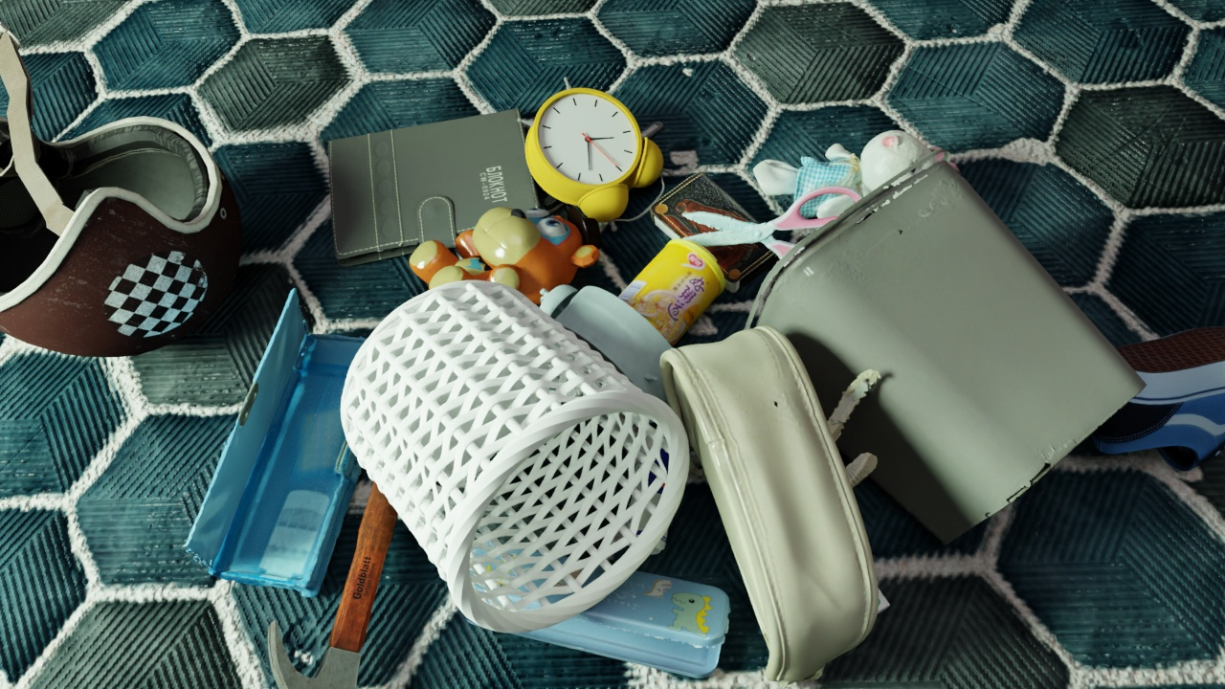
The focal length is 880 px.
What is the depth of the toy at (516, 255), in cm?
80.5
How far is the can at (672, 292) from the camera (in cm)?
78.9
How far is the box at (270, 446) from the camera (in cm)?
72.3
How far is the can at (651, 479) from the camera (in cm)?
71.7
